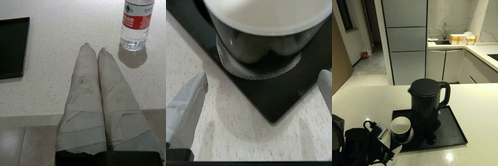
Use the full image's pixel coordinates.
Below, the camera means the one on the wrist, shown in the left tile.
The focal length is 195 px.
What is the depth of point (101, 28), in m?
0.54
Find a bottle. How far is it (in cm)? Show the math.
Location: (138, 11)
Edges: (124, 4), (153, 8)
Apparent size = √((153 − 124)² + (8 − 4)²) = 29 px
Real size ≈ 5.9 cm
Depth = focal length × real size ÷ apparent size = 195 × 5.9 ÷ 29 = 39.7 cm
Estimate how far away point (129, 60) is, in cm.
43.9
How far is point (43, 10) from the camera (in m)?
0.63
